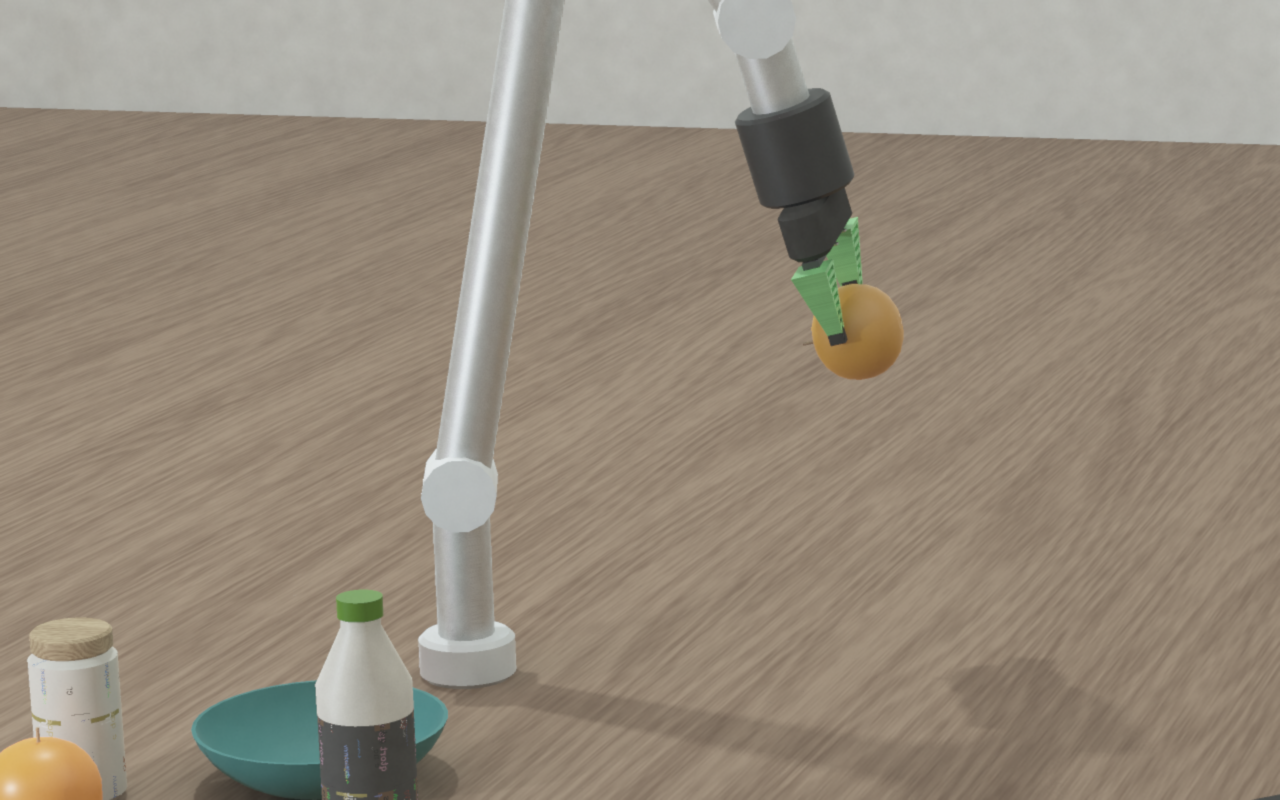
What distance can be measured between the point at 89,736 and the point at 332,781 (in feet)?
0.80

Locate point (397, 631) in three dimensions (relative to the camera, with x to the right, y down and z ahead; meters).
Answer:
(-0.199, 0.190, 2.588)

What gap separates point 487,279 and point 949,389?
3.550ft

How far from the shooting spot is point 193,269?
4153mm

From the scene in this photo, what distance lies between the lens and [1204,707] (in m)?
2.35

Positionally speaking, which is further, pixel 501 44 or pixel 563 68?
pixel 563 68

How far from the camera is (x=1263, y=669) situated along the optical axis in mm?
2427

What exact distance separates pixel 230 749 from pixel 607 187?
2496 mm

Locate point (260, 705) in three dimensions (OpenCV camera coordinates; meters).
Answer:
(-0.278, 0.224, 2.309)

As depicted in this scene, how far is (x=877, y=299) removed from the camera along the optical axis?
94.20 inches

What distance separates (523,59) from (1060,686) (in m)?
0.62

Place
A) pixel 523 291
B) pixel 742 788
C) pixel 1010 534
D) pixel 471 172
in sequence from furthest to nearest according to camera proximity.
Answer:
pixel 471 172
pixel 523 291
pixel 1010 534
pixel 742 788

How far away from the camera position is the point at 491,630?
245.4cm

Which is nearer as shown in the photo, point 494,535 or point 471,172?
point 494,535

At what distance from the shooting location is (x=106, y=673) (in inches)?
86.29

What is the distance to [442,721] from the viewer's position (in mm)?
2231

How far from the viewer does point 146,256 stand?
4.25 metres
